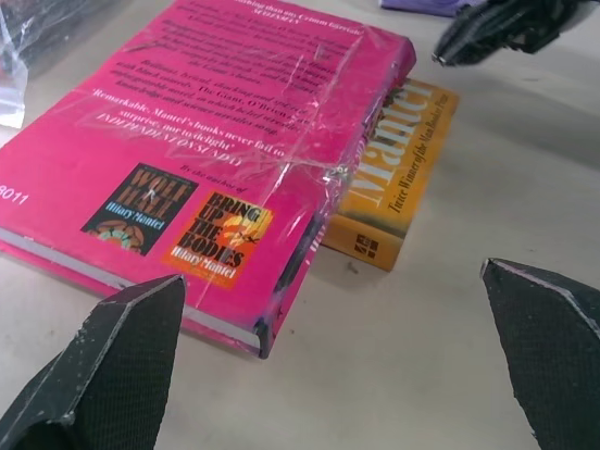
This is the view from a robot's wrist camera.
(1) Any idea how wide the book seen at [367, 228] is? Reply in plain English.
Solution: For the book seen at [367, 228], the width is 3.4 cm.
